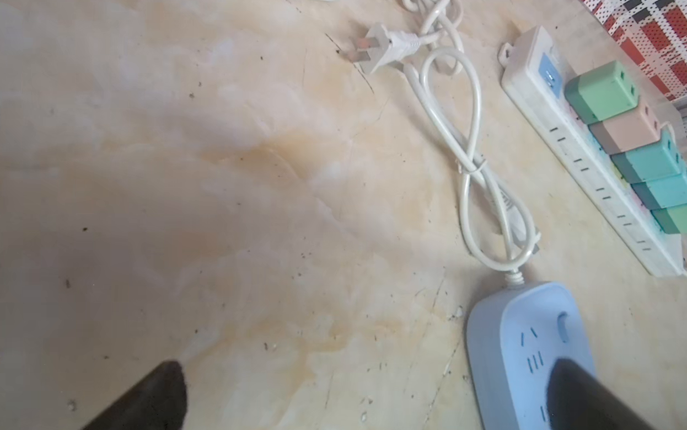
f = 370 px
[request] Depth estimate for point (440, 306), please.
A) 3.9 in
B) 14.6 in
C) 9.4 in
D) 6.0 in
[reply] C
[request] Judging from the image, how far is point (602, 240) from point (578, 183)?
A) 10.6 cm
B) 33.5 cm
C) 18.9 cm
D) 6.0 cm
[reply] D
